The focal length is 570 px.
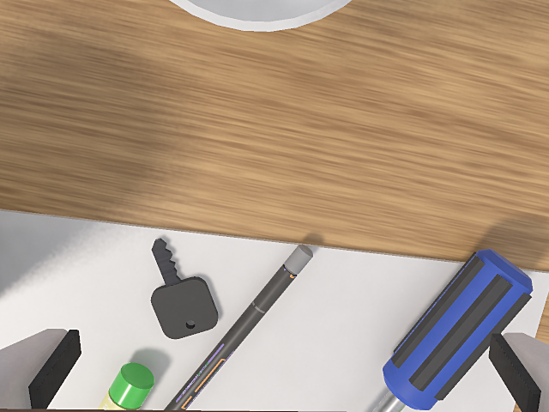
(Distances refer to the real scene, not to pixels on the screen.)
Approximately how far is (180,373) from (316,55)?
147 millimetres

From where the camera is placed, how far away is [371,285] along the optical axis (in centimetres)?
24.1

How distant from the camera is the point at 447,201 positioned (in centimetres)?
23.3

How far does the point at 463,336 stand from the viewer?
0.718ft

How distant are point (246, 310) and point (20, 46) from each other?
13.3 centimetres

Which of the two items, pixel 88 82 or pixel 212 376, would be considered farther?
pixel 212 376

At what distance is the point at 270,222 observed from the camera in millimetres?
234

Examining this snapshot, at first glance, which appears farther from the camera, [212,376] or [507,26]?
[212,376]

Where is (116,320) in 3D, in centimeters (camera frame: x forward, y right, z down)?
(24.3, -6.7, 4.8)

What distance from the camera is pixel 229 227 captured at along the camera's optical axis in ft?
0.768

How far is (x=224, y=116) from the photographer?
22.1cm

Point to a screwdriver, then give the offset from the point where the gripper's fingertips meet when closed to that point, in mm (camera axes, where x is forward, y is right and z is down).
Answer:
(455, 331), offset (99, 68, 20)

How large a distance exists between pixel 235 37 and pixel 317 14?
41 mm

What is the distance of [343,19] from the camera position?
0.211 meters

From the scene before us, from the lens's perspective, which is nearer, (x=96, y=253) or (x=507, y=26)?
(x=507, y=26)

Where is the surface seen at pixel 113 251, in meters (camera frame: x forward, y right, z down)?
(0.233, -0.065, 0.019)

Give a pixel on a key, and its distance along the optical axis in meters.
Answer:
(181, 299), 0.237 meters

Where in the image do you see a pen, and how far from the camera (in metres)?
[242, 328], 0.237 metres

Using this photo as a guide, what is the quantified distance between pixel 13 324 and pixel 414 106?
0.616ft

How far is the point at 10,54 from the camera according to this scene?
0.212 m
